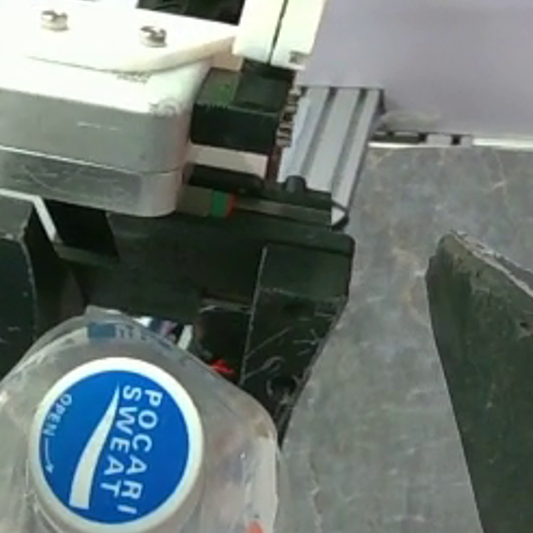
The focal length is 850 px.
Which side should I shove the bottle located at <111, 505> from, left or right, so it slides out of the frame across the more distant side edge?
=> Left
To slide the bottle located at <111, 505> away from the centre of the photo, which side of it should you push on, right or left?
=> Right
